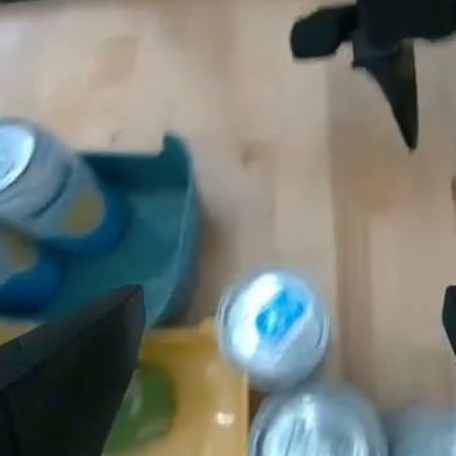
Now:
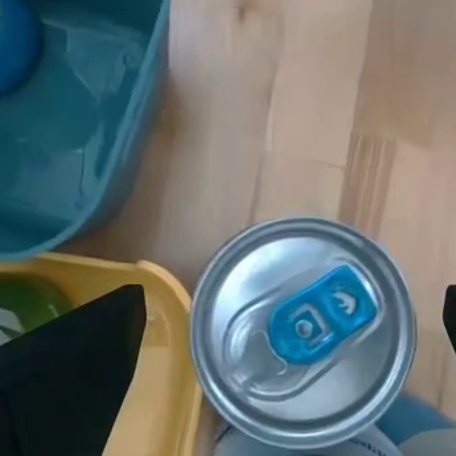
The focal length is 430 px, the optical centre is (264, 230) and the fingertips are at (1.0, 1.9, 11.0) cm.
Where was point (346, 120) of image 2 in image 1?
[329, 213]
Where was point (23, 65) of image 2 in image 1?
[118, 229]
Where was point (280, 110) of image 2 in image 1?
[283, 218]
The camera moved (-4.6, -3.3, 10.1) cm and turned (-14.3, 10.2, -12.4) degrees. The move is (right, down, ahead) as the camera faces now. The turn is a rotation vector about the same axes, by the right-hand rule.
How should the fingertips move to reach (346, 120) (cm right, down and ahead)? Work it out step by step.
In image 1: (329, 213)
Lens distortion: small
With the camera's turn undone = (329, 213) rotated by (14.3, -10.2, 12.4) degrees = (267, 110)
Disparity in x = 267 - 346 = -79 px
Pixels from centre = 267 - 264 = 3 px
Depth = (focal length × move right - pixels from centre × move ahead) / disparity = (430 × (-4.6) - 3 × 10.1) / (-79) = (-1978 - 30.3) / (-79) = -2008.3 / (-79) = 25.4 cm
Right of the camera = (x - centre x) × depth / focal length = (346 - 264) × 25.4 / 430 = 4.8 cm
Down from the camera = (y - centre y) × depth / focal length = (120 - 230) × 25.4 / 430 = -6.5 cm
From the fingertips = (right, down, depth) - fingertips = (4.8, -6.5, 25.4) - (1.0, 1.9, 11.0) = (3.8, -8.4, 14.4) cm
Between the fingers? no
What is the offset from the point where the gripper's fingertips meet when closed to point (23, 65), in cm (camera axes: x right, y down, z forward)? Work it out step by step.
In image 1: (118, 229)
Lens distortion: small, but the shift is too small to rely on once the turn is undone
Estimated depth ≈ 22.9 cm
Right of the camera ≈ -13.0 cm
Down from the camera ≈ -8.9 cm
From the fingertips = (right, down, depth) - fingertips = (-13.0, -8.9, 22.9) - (1.0, 1.9, 11.0) = (-14.0, -10.8, 11.9) cm
Between the fingers? no
